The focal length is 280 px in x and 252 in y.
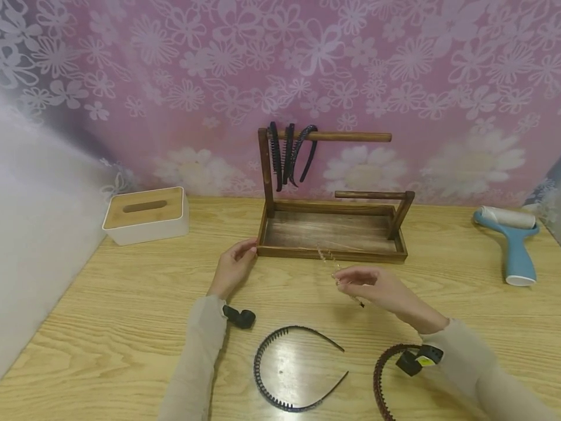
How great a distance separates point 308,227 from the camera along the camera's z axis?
25.17 inches

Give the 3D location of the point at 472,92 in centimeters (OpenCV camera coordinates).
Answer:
(32.5, -22.2, 46.4)

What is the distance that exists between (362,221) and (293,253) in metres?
0.198

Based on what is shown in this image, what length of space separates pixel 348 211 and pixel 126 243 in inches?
19.78

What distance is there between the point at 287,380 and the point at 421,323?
0.718 feet

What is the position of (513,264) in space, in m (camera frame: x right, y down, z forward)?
(0.436, 0.112, 0.510)

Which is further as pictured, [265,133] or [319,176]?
[319,176]

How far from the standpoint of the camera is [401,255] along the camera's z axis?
55.8cm

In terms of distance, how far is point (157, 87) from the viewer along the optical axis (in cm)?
47.8

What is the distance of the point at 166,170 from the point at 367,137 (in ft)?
1.544

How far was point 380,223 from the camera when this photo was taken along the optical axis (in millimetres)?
650

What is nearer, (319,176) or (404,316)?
(404,316)

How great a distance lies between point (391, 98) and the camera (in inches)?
18.91

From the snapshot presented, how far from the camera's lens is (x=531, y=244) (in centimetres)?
58.5

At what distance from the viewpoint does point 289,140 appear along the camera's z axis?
0.477 metres

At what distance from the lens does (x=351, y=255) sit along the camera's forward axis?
1.823 ft

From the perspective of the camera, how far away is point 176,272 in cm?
57.2

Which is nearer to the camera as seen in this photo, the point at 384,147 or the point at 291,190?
the point at 384,147

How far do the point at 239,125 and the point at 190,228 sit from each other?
0.282 m

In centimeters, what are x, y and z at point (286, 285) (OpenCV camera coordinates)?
(1.1, 15.9, 54.0)

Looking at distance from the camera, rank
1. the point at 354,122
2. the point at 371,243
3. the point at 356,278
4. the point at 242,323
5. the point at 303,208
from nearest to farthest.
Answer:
the point at 356,278
the point at 242,323
the point at 354,122
the point at 371,243
the point at 303,208

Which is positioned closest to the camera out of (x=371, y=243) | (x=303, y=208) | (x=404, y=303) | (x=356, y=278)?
(x=404, y=303)

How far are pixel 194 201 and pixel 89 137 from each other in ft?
0.868
